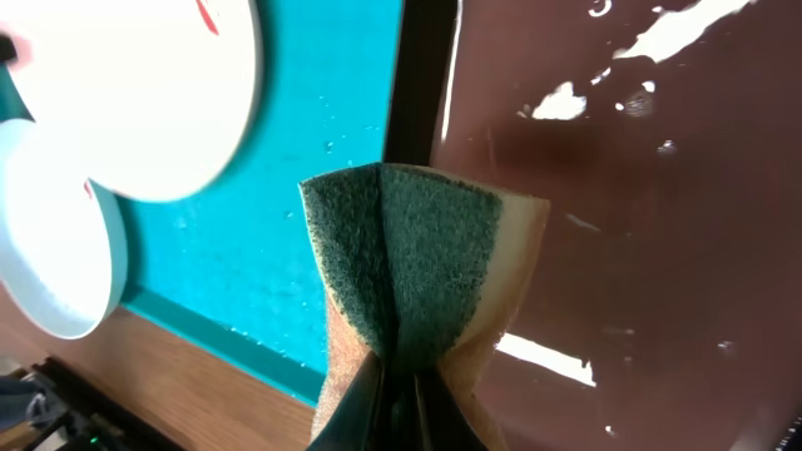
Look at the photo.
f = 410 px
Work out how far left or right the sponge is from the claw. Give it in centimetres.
right by 0.6
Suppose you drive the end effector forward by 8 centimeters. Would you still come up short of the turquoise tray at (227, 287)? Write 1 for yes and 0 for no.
1
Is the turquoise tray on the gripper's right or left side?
left
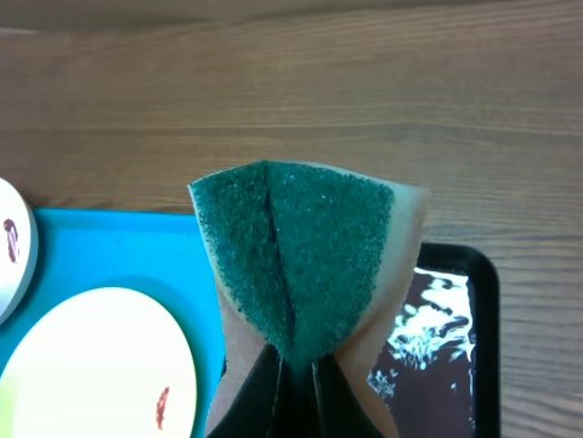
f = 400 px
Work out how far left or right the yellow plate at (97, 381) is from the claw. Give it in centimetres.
left by 17.2
